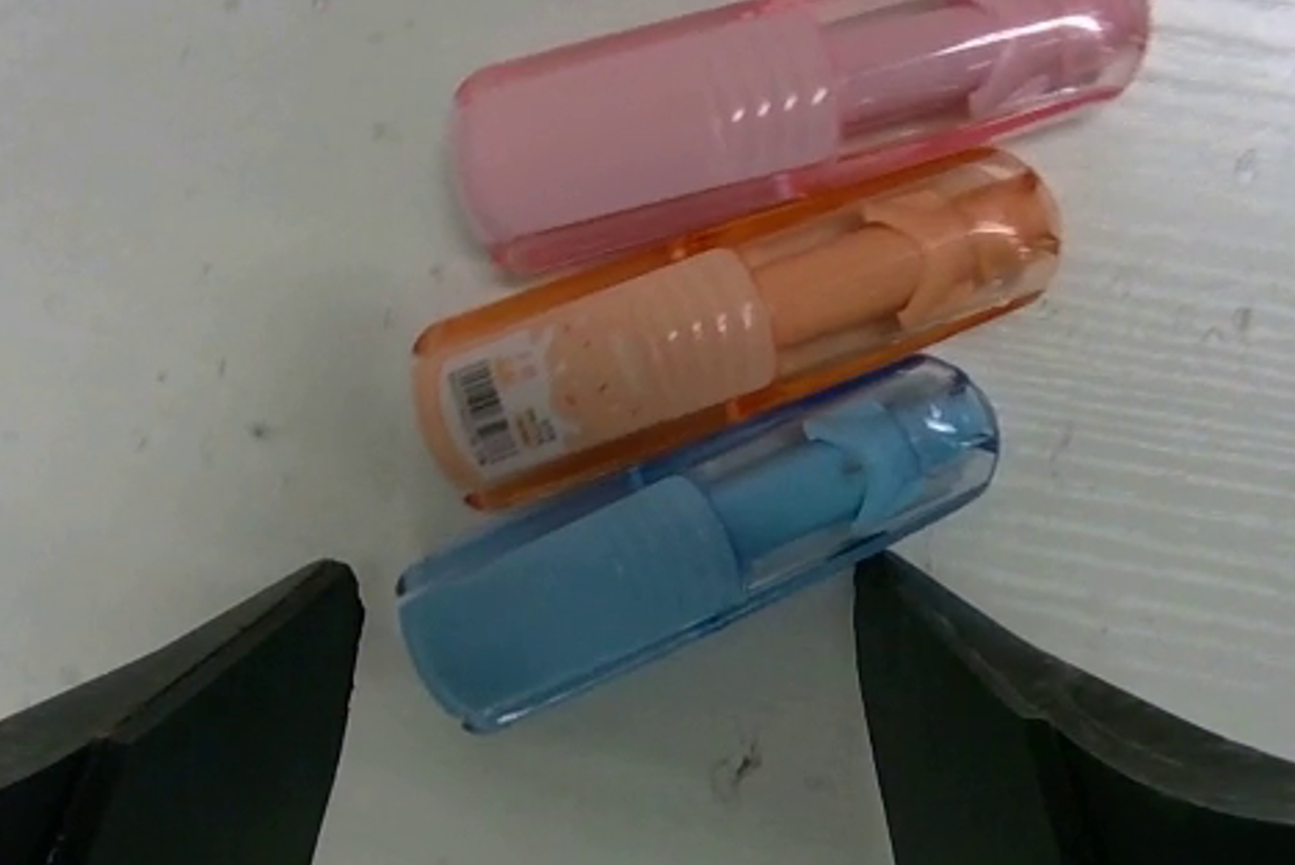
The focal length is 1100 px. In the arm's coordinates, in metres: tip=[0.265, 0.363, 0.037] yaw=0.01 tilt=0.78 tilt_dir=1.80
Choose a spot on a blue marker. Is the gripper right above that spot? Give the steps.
Blue marker: at (611, 576)
Where the gripper would land: (605, 580)
Offset right in the image: about 0.004 m
Offset up in the image: about 0.004 m
Image right, in the arm's axes = (cos(yaw), sin(yaw)) = (cos(0.01), sin(0.01)) = (1.000, 0.010)
Image up, in the arm's axes = (-sin(yaw), cos(yaw)) = (-0.010, 1.000)
Move = offset right * image right + offset up * image up = 0.004 * (1.000, 0.010) + 0.004 * (-0.010, 1.000) = (0.004, 0.004) m
Target = tip + move = (0.265, 0.363) + (0.004, 0.004) = (0.269, 0.367) m
Distance to move = sqrt(0.004^2 + 0.004^2) = 0.006 m
Lined up (within 0.02 m)? 0.006 < 0.02, so yes
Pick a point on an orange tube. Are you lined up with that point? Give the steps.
Orange tube: at (578, 377)
Where the gripper would land: (605, 580)
Offset right in the image: about -0.002 m
Offset up in the image: about 0.028 m
Image right, in the arm's axes = (cos(yaw), sin(yaw)) = (cos(0.01), sin(0.01)) = (1.000, 0.010)
Image up, in the arm's axes = (-sin(yaw), cos(yaw)) = (-0.010, 1.000)
Move = offset right * image right + offset up * image up = -0.002 * (1.000, 0.010) + 0.028 * (-0.010, 1.000) = (-0.002, 0.028) m
Target = tip + move = (0.265, 0.363) + (-0.002, 0.028) = (0.263, 0.391) m
Distance to move = sqrt((-0.002)^2 + 0.028^2) = 0.028 m
Lined up (within 0.02 m)? 0.028 >= 0.02, so no
